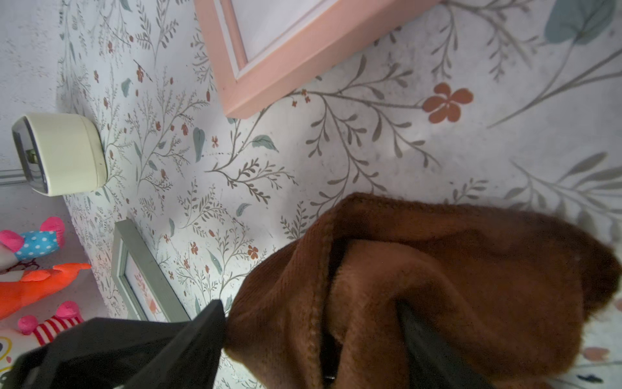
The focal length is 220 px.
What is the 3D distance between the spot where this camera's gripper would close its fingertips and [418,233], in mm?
65

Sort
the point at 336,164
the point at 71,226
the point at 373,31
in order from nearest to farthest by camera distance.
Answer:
the point at 373,31 → the point at 336,164 → the point at 71,226

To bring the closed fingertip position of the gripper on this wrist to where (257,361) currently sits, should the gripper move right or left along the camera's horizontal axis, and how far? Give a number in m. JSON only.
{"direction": "left", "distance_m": 0.022}

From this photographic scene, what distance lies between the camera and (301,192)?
16.2 centimetres

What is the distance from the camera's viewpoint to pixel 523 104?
0.297 ft

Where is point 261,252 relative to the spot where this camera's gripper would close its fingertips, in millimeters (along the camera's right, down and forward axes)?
(-43, 2, 104)

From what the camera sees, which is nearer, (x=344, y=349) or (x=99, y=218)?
(x=344, y=349)

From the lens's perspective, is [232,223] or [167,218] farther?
[167,218]

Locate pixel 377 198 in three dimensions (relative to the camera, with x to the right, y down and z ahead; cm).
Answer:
(4.1, 0.4, 12.7)

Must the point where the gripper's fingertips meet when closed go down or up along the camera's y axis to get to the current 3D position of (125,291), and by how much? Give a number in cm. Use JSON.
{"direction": "down", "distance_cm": 12.2}

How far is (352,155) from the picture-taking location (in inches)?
5.31

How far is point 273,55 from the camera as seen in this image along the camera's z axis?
0.432ft

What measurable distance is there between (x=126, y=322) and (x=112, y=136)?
0.32 meters

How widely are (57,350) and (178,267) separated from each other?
0.19m

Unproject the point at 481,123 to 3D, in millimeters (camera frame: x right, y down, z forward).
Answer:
(79, -28, 99)

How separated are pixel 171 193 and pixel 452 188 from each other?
28.9 centimetres

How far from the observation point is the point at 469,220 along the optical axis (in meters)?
0.10

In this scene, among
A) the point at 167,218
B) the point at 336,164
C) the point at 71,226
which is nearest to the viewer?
the point at 336,164

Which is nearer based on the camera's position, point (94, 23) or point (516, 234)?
point (516, 234)

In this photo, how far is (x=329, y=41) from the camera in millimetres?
114

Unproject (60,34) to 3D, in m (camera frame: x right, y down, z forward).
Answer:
(-0.426, -0.250, 0.374)

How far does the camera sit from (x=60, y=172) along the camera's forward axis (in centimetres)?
32.5

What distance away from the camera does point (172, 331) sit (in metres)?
0.13

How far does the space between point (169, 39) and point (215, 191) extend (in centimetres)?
14.5

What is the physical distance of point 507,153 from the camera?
3.78 inches

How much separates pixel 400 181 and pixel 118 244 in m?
0.45
